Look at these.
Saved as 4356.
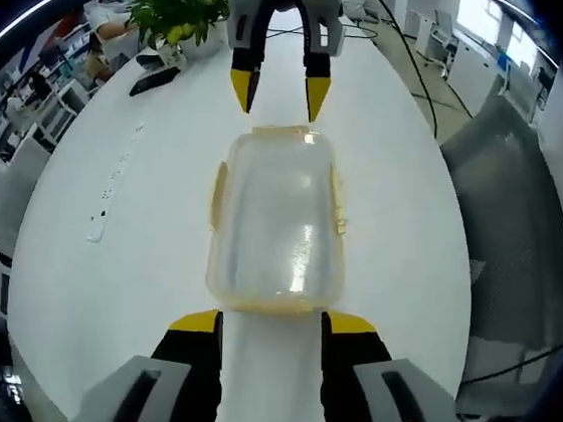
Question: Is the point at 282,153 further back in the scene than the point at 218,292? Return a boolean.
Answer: True

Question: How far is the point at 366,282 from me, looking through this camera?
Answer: About 8.4 inches

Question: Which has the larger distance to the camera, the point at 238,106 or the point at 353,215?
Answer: The point at 238,106

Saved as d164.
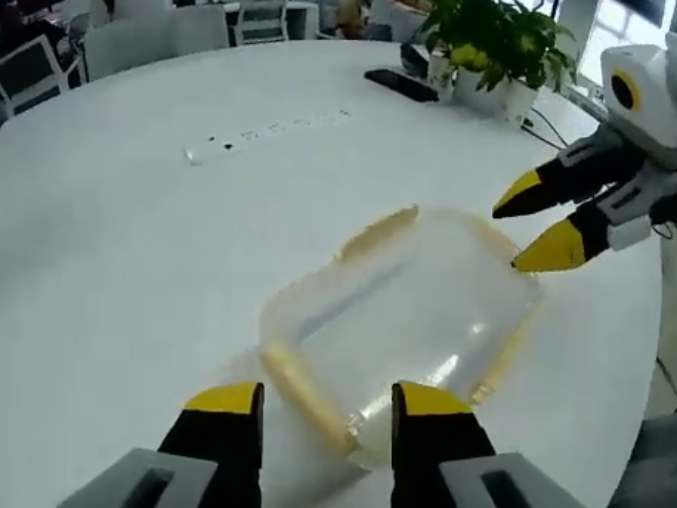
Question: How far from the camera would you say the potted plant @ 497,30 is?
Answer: About 17.7 inches

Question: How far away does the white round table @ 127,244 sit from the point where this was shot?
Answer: About 9.6 inches

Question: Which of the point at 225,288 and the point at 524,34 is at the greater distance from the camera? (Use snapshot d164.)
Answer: The point at 524,34

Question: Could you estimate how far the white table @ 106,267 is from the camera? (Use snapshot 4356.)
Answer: About 9.3 inches

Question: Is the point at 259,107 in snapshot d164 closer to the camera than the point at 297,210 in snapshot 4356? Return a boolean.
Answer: False

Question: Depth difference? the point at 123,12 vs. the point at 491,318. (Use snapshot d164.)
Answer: About 39.9 inches

